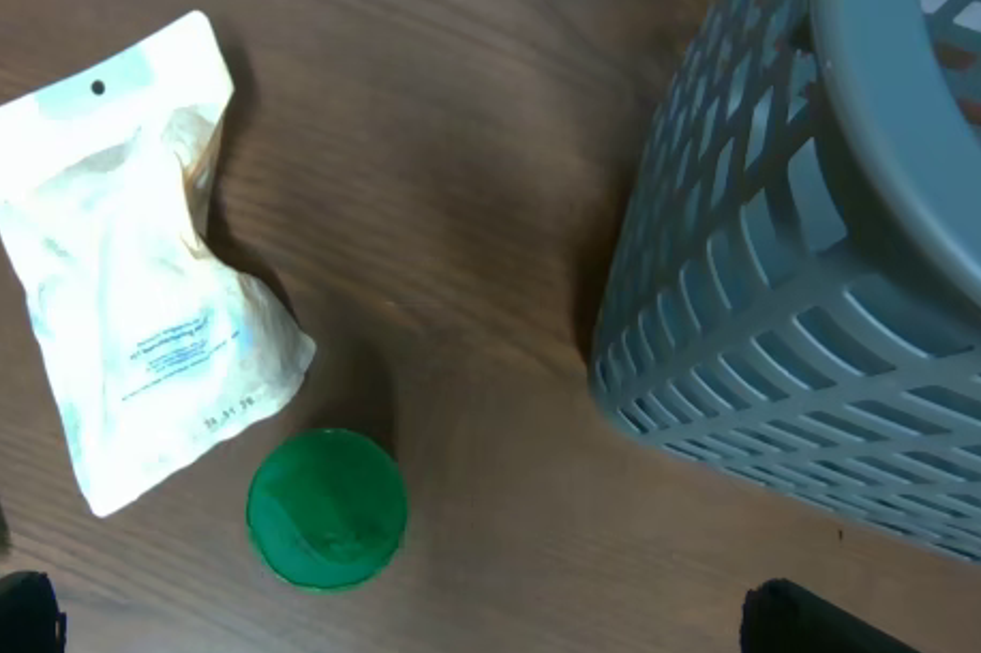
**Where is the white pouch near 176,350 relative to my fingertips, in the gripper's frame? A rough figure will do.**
Left by 11 centimeters, down by 7 centimeters, forward by 23 centimeters.

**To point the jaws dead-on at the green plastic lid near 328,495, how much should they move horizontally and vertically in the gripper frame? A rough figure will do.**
Left by 3 centimeters, down by 10 centimeters.

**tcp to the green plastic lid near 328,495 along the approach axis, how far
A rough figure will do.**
16 centimeters.

